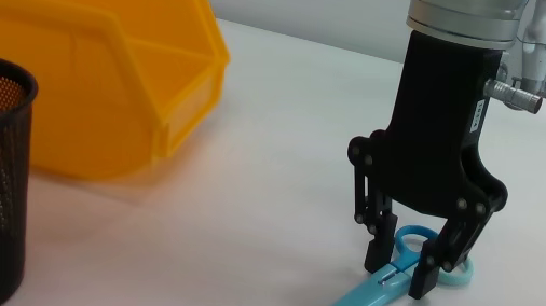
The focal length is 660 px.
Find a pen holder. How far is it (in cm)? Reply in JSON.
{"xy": [17, 84], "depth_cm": 32.5}
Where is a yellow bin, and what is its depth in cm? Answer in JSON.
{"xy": [119, 39], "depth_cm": 37.8}
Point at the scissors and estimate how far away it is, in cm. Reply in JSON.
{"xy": [386, 286], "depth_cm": 37.8}
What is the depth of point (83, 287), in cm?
34.1
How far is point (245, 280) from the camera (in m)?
0.37
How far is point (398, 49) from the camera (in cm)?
81.6
